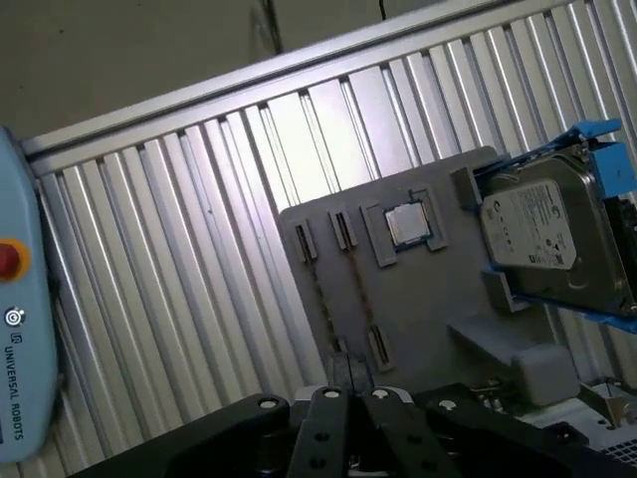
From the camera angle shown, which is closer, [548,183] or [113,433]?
[548,183]

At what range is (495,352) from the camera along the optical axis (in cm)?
26.1

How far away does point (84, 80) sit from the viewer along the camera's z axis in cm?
107.9

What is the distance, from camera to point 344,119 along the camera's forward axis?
14.09 inches

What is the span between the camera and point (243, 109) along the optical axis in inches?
14.08

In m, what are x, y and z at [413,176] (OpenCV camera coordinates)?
(0.084, -0.060, 0.351)

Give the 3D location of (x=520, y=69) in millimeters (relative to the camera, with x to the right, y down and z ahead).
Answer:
(187, -163, 363)

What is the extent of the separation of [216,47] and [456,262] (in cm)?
100.3

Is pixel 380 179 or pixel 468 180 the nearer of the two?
pixel 468 180

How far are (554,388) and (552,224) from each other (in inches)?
3.92

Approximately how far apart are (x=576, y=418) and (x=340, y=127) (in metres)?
0.328

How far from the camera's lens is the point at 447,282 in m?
0.352

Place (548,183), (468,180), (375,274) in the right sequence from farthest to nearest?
(375,274), (468,180), (548,183)

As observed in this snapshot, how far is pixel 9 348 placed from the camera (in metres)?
0.327

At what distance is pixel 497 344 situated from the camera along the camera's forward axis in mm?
267

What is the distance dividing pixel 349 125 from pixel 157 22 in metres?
0.999

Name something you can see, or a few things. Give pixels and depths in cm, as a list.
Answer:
- slatted table (200, 250): 36.0 cm
- holder (428, 300): 35.2 cm

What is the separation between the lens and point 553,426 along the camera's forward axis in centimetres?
33.4
